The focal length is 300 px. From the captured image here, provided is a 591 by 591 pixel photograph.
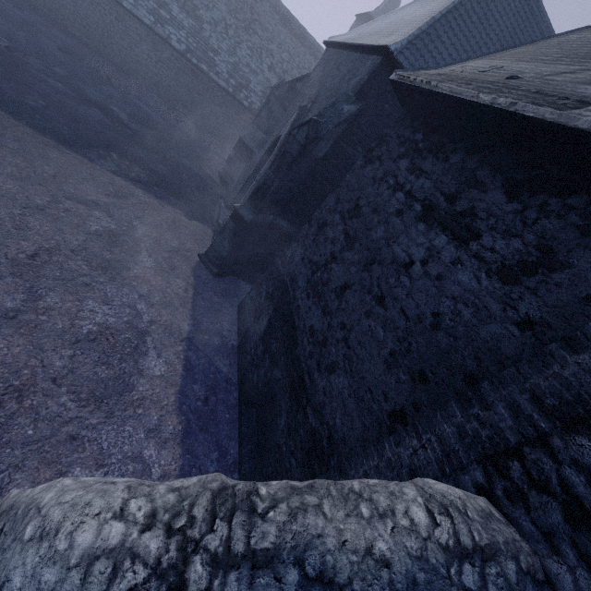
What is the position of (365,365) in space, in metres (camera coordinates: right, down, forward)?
(1.02, 1.02, 4.30)

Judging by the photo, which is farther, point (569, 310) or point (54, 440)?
point (54, 440)

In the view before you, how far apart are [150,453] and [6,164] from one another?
7918mm

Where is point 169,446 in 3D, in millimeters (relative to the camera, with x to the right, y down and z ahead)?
(-2299, 2754, 5391)

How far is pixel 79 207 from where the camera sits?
796cm

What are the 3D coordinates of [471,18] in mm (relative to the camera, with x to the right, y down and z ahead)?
(4953, -7787, 8320)

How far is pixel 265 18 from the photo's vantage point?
20906 millimetres

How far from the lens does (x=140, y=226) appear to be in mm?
9039

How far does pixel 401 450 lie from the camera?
265cm

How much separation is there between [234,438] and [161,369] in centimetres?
213

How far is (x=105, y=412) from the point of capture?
5.11m

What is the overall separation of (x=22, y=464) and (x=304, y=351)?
4397 mm

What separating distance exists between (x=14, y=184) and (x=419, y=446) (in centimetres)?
988

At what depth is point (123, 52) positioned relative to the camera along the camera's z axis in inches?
685

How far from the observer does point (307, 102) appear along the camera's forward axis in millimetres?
11047

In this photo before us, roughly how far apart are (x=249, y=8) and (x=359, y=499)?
28050 millimetres

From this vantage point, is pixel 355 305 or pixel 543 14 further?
pixel 543 14

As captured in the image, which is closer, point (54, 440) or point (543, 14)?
point (54, 440)

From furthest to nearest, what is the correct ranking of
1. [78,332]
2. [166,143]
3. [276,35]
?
[276,35]
[166,143]
[78,332]

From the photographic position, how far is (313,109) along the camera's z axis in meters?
10.0

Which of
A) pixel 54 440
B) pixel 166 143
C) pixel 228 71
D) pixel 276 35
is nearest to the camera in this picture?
pixel 54 440

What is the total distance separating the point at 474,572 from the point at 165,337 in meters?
6.70

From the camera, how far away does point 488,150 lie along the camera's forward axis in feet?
13.4
